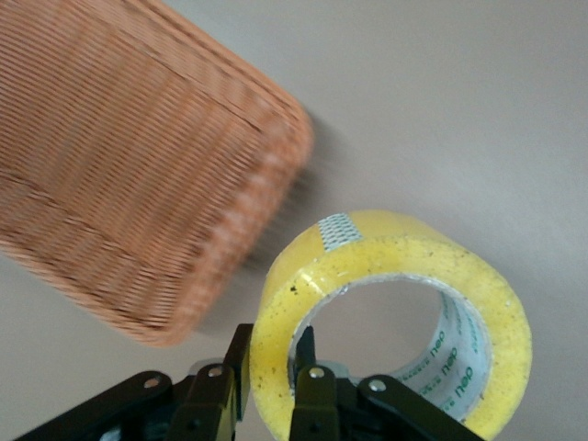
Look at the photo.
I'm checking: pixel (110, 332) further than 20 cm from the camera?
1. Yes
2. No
1
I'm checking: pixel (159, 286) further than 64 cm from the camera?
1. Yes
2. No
2
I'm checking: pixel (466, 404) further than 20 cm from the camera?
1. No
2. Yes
1
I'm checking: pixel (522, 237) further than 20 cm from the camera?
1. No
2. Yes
2
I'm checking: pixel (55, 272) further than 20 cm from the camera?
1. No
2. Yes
2
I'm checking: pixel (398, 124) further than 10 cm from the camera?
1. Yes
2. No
1
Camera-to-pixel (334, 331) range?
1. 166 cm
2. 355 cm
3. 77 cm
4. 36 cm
4
